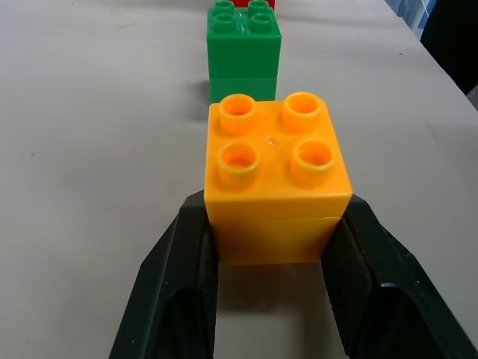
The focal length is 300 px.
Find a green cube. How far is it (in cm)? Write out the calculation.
Location: (245, 49)
Endpoints: (207, 39), (281, 38)
Size in the image = sqrt((281 - 207)^2 + (39 - 38)^2) = 74 px
True size: about 3.0 cm
Distance from the camera = focal length * true size / size in the image = 300 * 3.0 / 74 = 12.2 cm
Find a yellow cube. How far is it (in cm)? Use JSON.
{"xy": [272, 171], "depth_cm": 7.0}
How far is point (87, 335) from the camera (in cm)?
7.8
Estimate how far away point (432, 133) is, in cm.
13.6
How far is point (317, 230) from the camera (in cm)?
7.7
